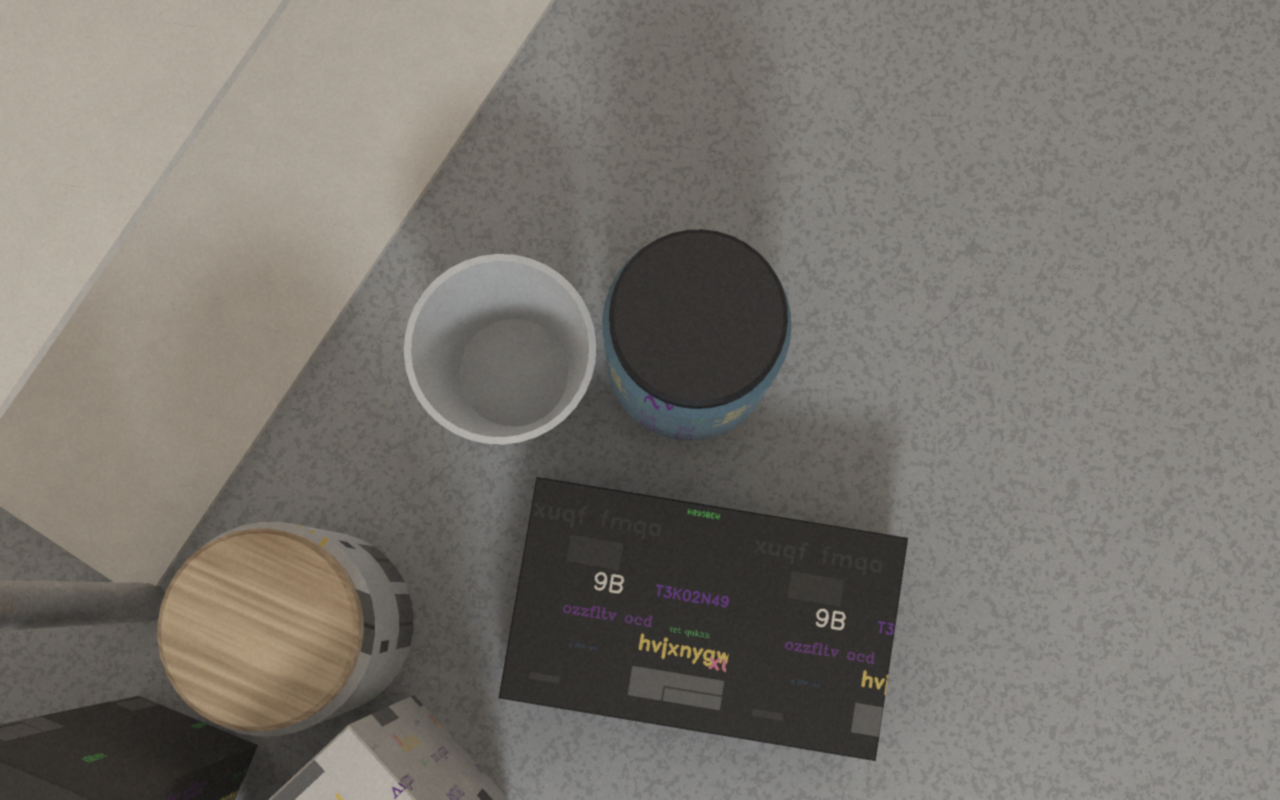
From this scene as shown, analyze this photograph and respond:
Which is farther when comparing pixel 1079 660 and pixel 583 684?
pixel 1079 660

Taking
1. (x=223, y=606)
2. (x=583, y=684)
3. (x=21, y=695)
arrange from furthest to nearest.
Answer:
(x=21, y=695) → (x=583, y=684) → (x=223, y=606)

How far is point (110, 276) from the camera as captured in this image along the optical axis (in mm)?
781

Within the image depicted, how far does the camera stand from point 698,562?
28.17 inches

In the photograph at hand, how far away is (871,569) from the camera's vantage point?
71.5cm

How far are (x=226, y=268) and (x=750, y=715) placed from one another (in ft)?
1.042

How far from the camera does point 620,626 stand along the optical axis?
2.338ft

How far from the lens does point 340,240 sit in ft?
2.568

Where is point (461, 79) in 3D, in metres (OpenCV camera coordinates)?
(-0.084, -0.152, 0.792)

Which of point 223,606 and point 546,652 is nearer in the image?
point 223,606

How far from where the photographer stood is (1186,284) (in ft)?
2.580

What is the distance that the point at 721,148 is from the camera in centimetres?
79.4

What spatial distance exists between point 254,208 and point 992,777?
0.430m

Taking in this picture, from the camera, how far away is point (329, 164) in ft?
2.582

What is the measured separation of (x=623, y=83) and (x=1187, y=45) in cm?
27.0

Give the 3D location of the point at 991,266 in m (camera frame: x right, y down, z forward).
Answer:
(0.165, -0.063, 0.787)

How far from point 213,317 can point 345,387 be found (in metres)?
0.069

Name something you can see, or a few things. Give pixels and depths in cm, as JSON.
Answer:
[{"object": "box", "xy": [704, 618], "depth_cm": 71.3}, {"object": "cup", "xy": [500, 349], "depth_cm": 77.9}]
